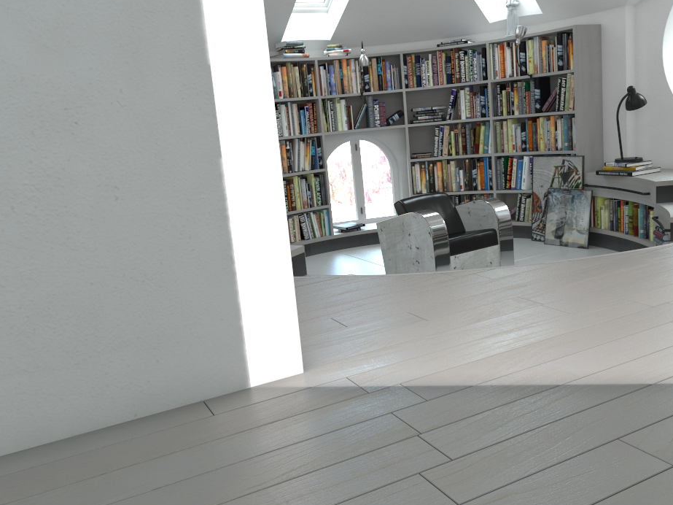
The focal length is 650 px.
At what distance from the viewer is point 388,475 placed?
1.29 meters

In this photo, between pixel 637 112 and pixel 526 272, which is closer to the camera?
pixel 526 272

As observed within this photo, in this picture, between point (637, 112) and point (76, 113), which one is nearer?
point (76, 113)

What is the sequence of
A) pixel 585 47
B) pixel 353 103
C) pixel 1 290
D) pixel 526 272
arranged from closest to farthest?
pixel 1 290, pixel 526 272, pixel 585 47, pixel 353 103

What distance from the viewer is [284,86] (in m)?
6.55

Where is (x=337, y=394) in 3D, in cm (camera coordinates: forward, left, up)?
(169, 0, -37)

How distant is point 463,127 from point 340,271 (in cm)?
218

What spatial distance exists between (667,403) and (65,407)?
142cm

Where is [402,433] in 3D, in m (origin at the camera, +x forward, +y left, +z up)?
(1.45, -0.15, -0.41)

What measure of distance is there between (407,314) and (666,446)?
1.11 meters

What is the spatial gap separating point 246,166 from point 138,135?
0.28 meters

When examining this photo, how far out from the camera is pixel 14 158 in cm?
146

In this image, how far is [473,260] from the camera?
498cm

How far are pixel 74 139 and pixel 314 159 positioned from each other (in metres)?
5.41

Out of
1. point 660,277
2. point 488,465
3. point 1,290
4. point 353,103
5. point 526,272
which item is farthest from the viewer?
point 353,103

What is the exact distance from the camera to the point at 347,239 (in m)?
7.11

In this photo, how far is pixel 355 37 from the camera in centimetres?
697

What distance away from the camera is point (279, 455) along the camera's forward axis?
1411 mm

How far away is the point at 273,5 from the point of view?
6.10 meters

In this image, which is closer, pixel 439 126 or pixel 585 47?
pixel 585 47

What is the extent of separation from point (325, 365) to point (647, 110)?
17.0 ft

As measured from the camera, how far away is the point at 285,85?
6540 mm

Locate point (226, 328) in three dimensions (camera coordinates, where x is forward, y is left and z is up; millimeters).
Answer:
(1740, 295, -202)
